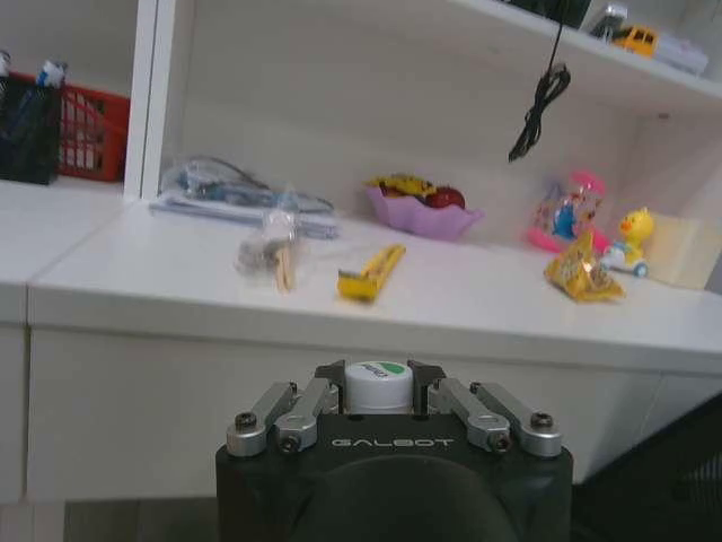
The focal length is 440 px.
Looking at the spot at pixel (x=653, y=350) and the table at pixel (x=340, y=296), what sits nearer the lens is the table at pixel (x=340, y=296).
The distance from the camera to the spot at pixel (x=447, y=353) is 0.33 meters.
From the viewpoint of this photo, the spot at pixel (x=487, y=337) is 0.33 meters away.
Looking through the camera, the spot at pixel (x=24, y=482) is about 0.28 meters away.
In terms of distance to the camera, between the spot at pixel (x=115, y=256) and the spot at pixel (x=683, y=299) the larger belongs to the spot at pixel (x=683, y=299).
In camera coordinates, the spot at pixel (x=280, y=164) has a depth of 0.81 meters.
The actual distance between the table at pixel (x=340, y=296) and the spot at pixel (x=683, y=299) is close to 0.61 meters.
